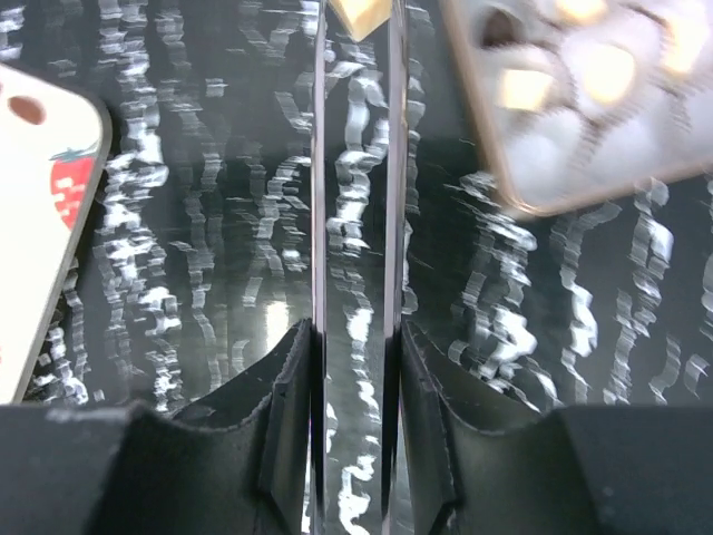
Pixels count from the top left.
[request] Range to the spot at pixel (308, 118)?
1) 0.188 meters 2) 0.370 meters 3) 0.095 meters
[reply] 2)
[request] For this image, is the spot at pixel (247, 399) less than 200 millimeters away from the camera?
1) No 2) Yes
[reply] 2)
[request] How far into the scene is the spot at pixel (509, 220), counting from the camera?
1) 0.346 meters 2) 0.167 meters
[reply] 1)
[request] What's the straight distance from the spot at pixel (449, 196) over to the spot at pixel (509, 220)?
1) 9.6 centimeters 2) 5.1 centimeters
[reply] 2)
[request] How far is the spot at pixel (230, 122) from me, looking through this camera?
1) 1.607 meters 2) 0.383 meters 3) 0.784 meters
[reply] 2)
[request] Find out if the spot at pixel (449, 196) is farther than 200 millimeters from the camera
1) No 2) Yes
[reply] 2)
